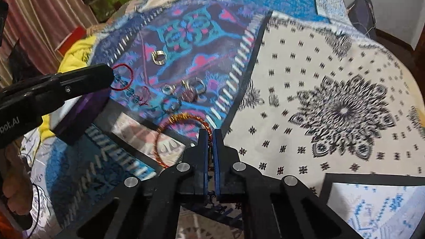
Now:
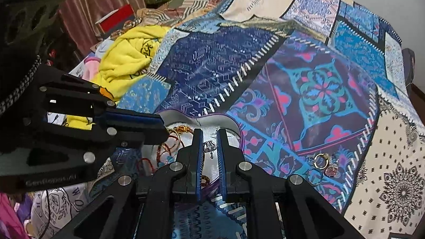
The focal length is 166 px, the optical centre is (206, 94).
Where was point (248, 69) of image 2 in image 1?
[127, 39]
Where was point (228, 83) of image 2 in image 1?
[114, 54]
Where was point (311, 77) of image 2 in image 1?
[177, 24]
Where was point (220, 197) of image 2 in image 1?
[90, 128]
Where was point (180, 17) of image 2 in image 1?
hidden
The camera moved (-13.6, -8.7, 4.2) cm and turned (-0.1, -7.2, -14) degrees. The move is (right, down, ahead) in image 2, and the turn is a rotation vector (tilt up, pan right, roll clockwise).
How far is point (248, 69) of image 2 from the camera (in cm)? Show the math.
Same point in image 1: (127, 39)
Lens distortion: too large to triangulate
Estimated depth ≈ 22.7 cm
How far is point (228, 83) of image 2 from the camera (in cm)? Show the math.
Same point in image 1: (114, 54)
Lens distortion: too large to triangulate
Estimated depth ≈ 22.1 cm
